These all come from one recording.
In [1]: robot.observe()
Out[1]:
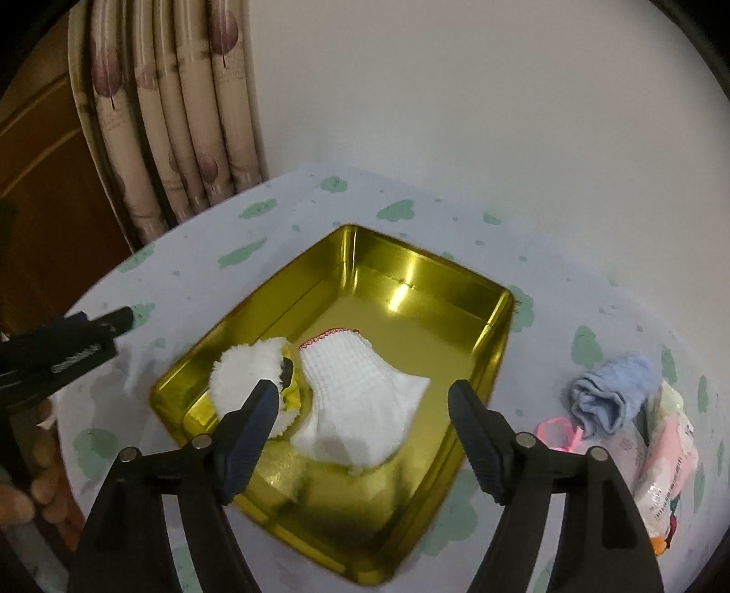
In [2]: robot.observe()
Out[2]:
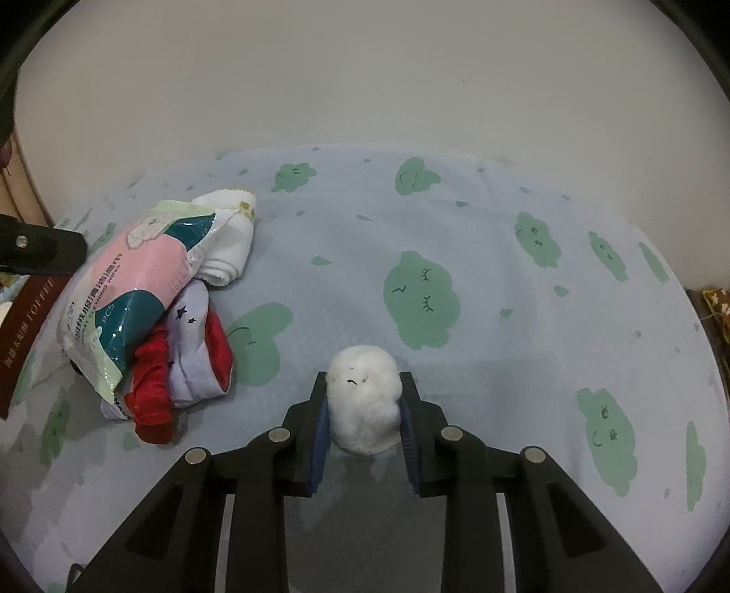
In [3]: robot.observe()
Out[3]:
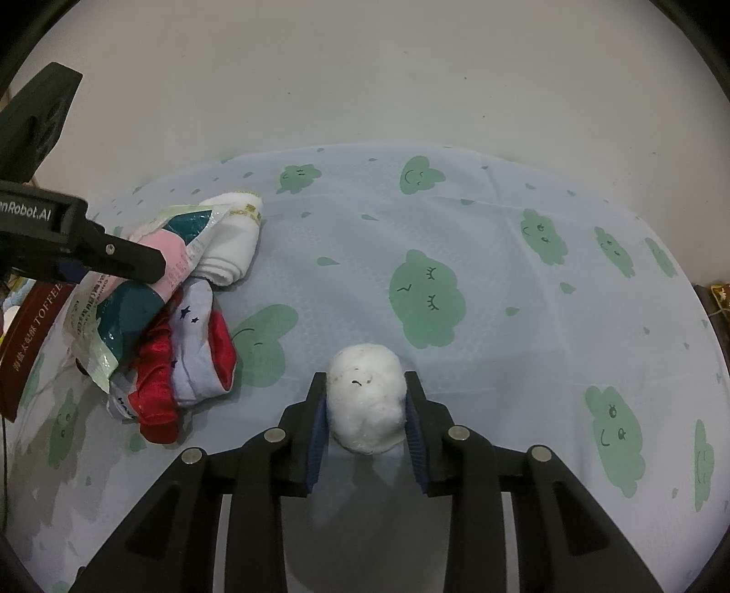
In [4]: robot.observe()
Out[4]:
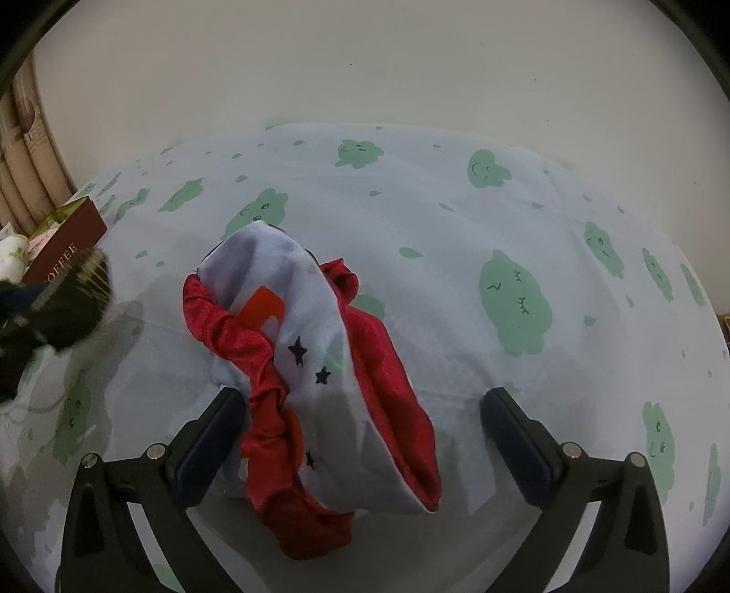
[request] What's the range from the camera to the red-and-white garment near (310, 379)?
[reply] Maybe 0.081 m.
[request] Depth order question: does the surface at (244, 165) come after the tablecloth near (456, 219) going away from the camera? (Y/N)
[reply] Y
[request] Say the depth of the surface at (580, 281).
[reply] Somewhere near 0.149 m.
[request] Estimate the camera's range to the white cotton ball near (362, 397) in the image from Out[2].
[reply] It's roughly 0.091 m from the lens.
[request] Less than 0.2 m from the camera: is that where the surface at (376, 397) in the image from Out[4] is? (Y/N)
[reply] Y
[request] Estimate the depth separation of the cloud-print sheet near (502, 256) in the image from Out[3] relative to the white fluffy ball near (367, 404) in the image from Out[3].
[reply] The cloud-print sheet near (502, 256) in the image from Out[3] sits 0.085 m further back.
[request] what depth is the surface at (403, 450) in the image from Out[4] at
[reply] Estimated at 0.077 m.
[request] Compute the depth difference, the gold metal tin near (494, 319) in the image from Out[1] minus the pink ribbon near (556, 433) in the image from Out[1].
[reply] It's 0.061 m farther away.
